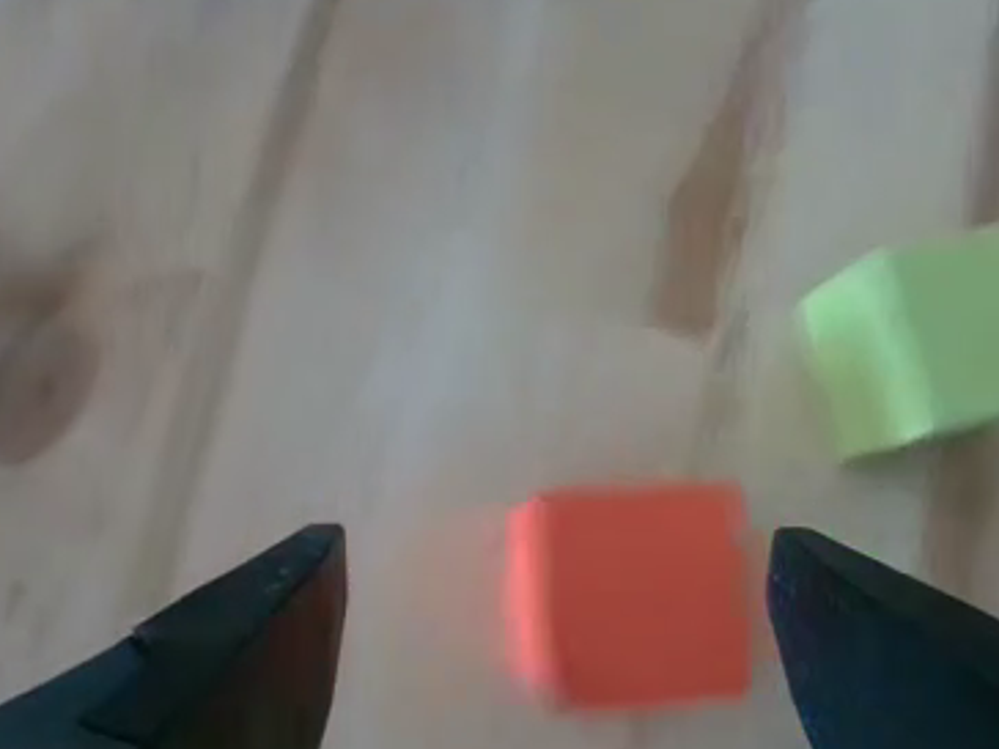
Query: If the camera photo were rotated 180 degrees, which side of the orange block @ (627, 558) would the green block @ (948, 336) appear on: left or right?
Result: left
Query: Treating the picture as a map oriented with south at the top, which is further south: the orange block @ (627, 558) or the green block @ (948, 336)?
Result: the green block
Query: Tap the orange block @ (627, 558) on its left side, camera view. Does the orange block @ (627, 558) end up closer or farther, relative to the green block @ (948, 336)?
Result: closer
